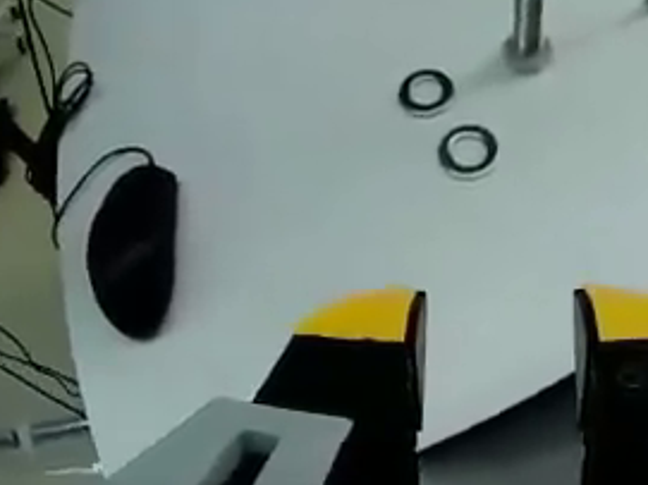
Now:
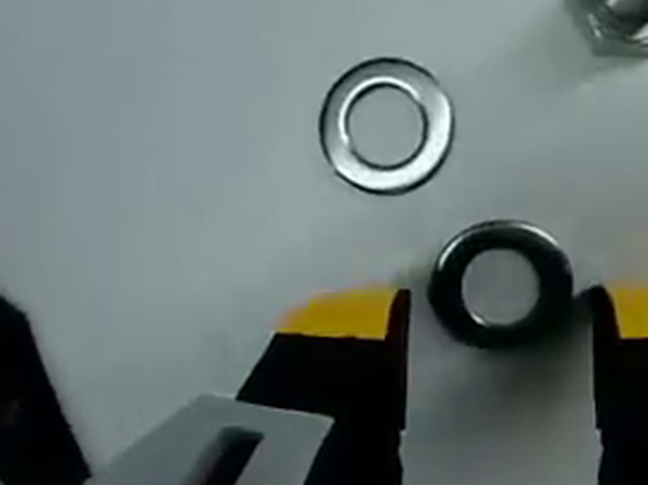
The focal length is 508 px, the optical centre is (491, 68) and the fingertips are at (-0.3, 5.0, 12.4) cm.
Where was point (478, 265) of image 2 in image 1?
[461, 141]
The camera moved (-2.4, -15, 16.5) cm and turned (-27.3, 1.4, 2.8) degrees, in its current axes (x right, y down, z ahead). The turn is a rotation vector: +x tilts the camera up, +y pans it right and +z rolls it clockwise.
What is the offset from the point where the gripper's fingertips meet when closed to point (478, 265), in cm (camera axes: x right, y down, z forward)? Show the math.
Same point in image 1: (461, 141)
Lens distortion: small
Corrected for the turn = (461, 141) rotated by (27.3, -1.4, -2.8) degrees = (444, -106)
Disparity in y = -106 - 265 = -371 px
Pixels from centre = -106 - 68 = -174 px
Depth = (focal length × move down - pixels from centre × move ahead) / disparity = (508 × (-15) - (-174) × 16.5) / (-371) = (-7620 - (-2871)) / (-371) = -4749 / (-371) = 12.8 cm
Right of the camera ≈ -0.3 cm
Down from the camera ≈ 5.2 cm
From the fingertips = (right, down, depth) - fingertips = (-0.3, 5.2, 12.8) - (-0.3, 5.0, 12.4) = (0.0, 0.2, 0.4) cm
Between the fingers? yes
